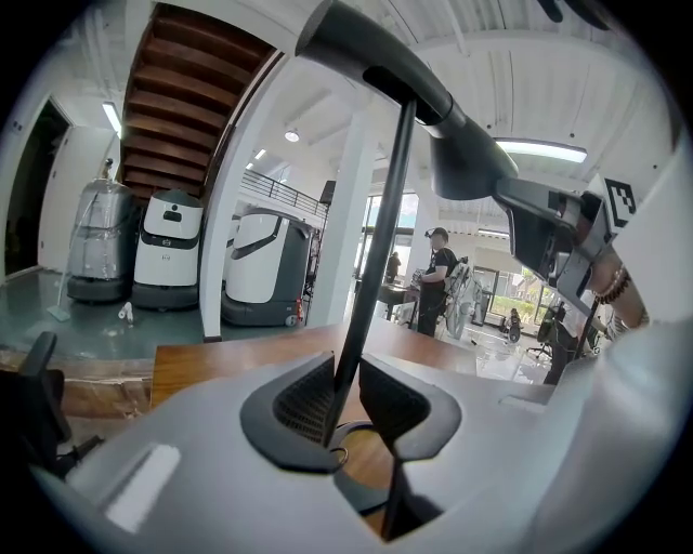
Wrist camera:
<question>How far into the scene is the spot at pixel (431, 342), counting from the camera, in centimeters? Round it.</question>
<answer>Looks like 73 cm.</answer>
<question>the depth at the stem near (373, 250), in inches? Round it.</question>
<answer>Estimated at 4 in.</answer>
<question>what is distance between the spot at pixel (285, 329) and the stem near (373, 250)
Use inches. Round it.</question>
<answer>That's roughly 61 in.</answer>
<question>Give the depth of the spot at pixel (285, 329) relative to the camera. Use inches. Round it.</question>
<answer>57 in from the camera.</answer>
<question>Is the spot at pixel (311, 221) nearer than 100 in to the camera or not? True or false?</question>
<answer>False.</answer>
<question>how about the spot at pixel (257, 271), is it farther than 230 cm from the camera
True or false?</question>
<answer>False.</answer>
